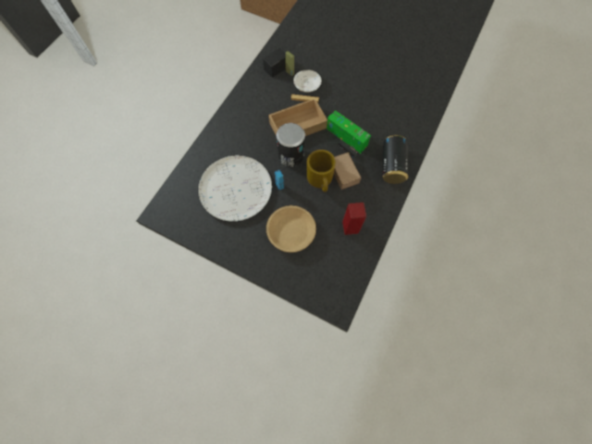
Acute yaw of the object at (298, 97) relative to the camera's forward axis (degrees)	82 degrees
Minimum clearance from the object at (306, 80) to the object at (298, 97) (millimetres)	13 millimetres
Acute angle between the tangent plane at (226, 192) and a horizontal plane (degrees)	0 degrees
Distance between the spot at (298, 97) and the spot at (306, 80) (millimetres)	75 millimetres
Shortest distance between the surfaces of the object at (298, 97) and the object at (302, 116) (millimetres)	18 millimetres
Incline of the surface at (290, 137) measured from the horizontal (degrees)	0 degrees
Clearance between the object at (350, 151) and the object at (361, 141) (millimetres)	10 millimetres
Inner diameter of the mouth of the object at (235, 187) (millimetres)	198 millimetres
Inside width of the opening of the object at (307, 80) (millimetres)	78 millimetres
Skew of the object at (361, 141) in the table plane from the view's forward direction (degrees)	49 degrees
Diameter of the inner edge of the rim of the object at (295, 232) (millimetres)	119 millimetres
